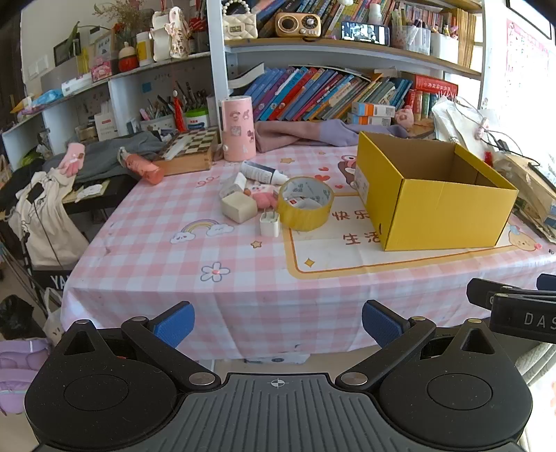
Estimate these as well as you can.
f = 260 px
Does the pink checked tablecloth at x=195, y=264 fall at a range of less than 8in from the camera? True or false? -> false
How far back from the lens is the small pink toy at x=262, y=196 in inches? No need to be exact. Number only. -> 18
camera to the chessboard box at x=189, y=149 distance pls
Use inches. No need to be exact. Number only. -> 24
